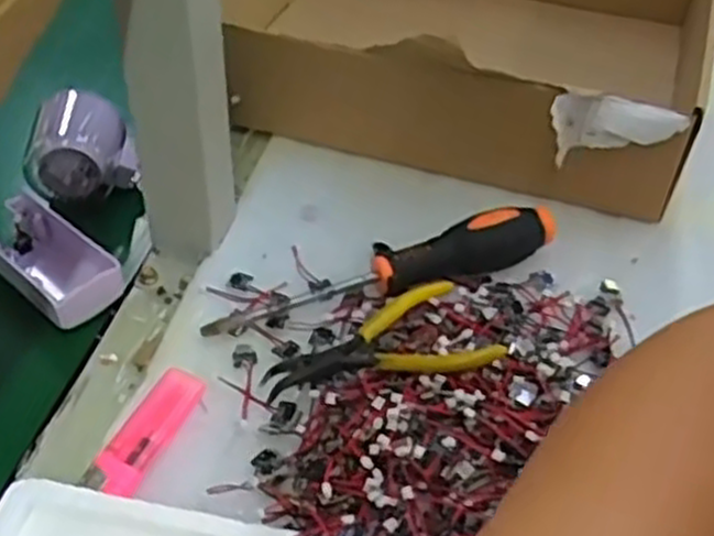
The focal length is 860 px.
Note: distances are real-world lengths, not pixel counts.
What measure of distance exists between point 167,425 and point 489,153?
0.841ft

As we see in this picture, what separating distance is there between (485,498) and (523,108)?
22.8cm

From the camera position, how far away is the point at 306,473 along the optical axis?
0.386 meters

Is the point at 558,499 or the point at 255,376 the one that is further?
the point at 255,376

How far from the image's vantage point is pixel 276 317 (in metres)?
0.457

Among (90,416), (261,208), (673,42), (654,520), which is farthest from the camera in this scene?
(673,42)

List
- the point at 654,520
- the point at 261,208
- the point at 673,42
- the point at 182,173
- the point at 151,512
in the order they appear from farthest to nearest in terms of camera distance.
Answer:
the point at 673,42
the point at 261,208
the point at 182,173
the point at 151,512
the point at 654,520

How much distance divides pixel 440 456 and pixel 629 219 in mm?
225

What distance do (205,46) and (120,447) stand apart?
0.196 metres

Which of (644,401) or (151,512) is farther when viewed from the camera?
(151,512)

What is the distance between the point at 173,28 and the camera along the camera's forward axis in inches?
15.83

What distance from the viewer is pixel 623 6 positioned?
707 mm

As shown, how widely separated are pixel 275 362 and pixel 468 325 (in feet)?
0.335

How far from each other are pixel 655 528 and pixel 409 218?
0.925 feet

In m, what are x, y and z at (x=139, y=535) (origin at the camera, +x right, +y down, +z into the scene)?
(-0.089, 0.110, 0.347)

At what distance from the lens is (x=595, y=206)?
1.762ft

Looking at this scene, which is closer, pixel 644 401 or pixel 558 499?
pixel 558 499

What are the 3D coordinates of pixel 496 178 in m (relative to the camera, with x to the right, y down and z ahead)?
(0.087, -0.056, 0.543)

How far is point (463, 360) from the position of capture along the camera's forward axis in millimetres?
415

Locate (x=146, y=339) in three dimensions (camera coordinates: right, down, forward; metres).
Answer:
(-0.112, 0.038, 0.451)

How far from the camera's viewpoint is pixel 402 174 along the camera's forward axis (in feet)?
1.834

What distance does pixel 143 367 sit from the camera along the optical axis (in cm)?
43.7

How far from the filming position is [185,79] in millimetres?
421
